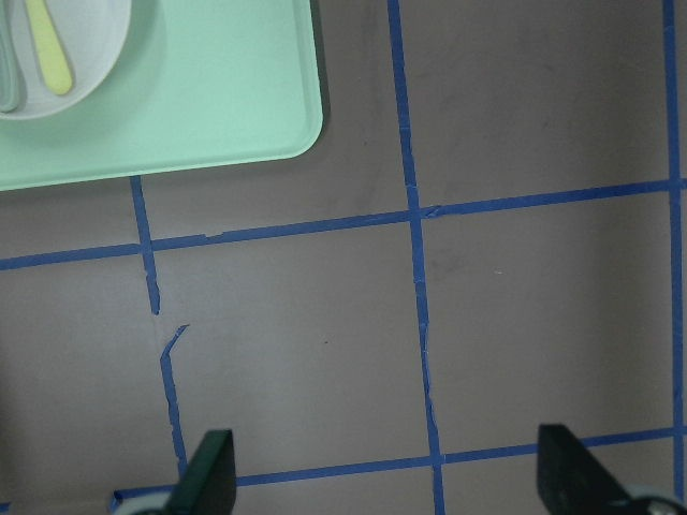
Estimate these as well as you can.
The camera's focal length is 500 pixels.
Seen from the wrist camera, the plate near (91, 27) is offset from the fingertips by 0.229 m to the left.
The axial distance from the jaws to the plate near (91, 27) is 0.282 m.
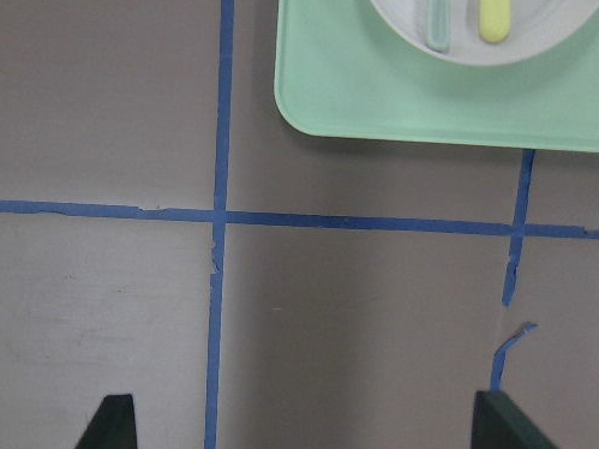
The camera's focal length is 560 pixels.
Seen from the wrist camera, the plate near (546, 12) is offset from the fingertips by 0.192 m to the right.
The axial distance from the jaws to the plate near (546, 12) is 0.300 m.
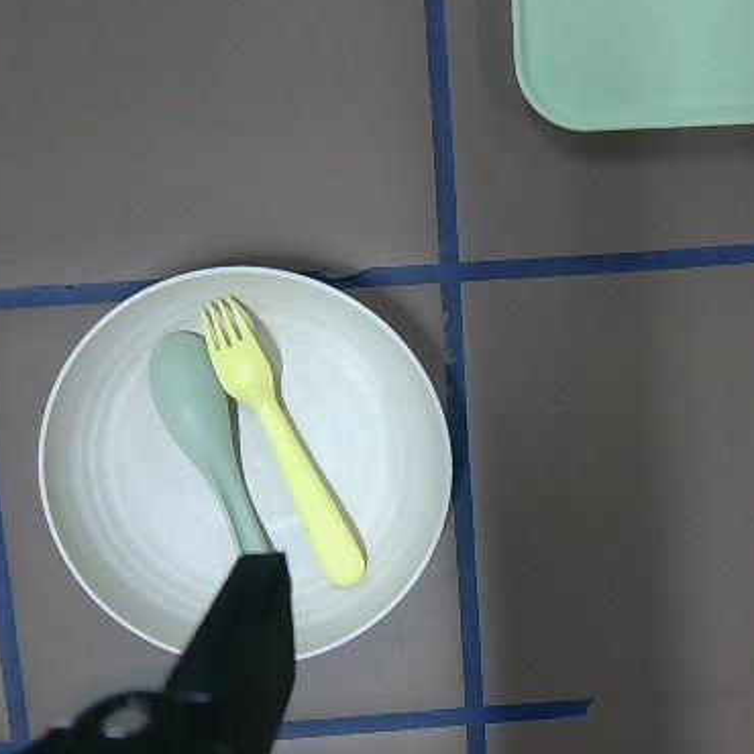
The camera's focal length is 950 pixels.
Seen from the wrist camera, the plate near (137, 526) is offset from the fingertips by 0.206 m to the left.
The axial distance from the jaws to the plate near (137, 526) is 0.305 m.
